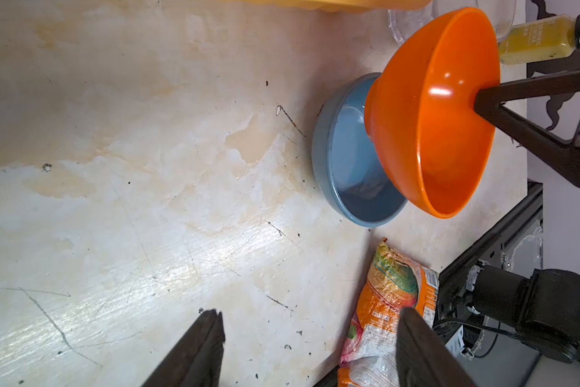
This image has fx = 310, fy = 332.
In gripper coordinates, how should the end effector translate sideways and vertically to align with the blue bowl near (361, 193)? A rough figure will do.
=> right: 2 inches, down: 3 inches
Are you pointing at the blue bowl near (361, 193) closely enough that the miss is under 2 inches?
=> no
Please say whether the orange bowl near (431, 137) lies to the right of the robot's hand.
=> yes
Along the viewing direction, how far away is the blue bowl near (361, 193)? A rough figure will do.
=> 11 inches
